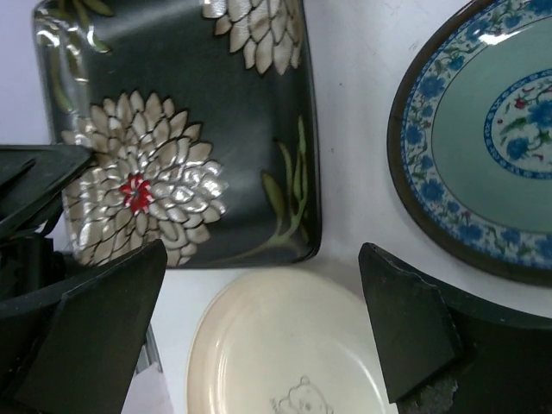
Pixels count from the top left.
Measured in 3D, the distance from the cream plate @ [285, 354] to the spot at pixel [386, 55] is 22 centimeters.
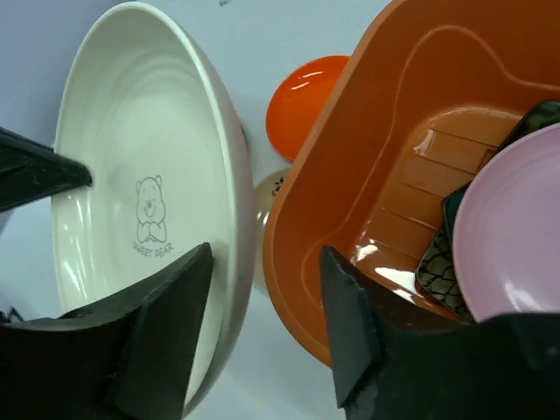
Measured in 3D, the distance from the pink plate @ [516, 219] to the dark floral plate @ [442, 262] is 6 centimeters.
